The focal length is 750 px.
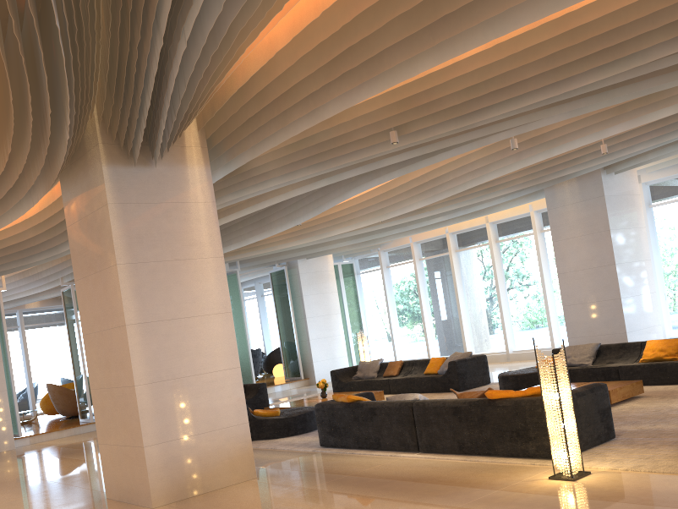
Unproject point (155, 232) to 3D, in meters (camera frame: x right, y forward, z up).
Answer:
(-1.93, 8.00, 0.22)

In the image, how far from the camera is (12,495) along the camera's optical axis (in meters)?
9.68

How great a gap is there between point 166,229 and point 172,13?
11.0ft

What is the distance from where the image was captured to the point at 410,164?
10.4m

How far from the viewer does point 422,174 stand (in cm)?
1272

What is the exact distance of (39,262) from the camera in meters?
14.1

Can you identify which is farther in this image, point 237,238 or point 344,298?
point 344,298

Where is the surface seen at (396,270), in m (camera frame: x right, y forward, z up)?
(1.66, 21.76, -0.46)

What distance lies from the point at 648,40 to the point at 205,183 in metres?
4.71

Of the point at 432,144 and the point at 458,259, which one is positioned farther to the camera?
the point at 458,259

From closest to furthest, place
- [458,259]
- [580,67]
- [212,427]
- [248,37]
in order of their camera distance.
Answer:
[248,37], [580,67], [212,427], [458,259]

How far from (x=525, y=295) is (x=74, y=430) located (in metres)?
11.0

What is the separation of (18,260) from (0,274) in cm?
122

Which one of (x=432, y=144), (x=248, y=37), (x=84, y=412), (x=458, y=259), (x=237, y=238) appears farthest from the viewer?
(x=458, y=259)

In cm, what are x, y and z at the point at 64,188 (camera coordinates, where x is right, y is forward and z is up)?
(-311, 865, 75)

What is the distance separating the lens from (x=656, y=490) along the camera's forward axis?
5326 mm

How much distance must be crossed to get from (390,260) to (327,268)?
1870mm

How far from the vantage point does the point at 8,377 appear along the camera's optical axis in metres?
16.3

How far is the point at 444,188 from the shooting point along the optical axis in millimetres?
13159

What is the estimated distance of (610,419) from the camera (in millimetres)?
7231

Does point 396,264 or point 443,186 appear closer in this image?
point 443,186

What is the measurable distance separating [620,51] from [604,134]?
338 centimetres

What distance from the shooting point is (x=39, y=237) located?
1274cm
